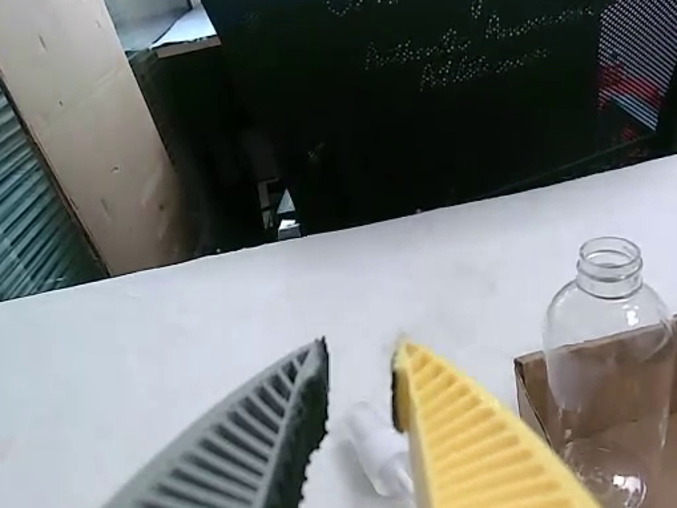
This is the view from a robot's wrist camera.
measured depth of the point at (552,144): 62.7 centimeters
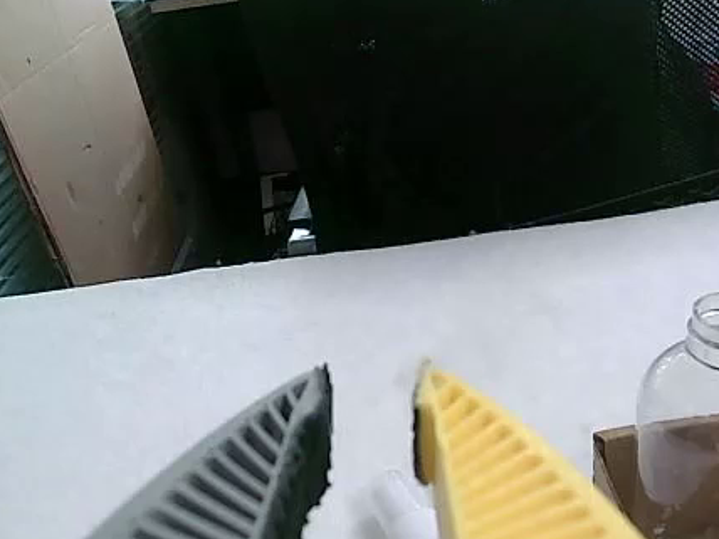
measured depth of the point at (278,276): 46.3 centimeters
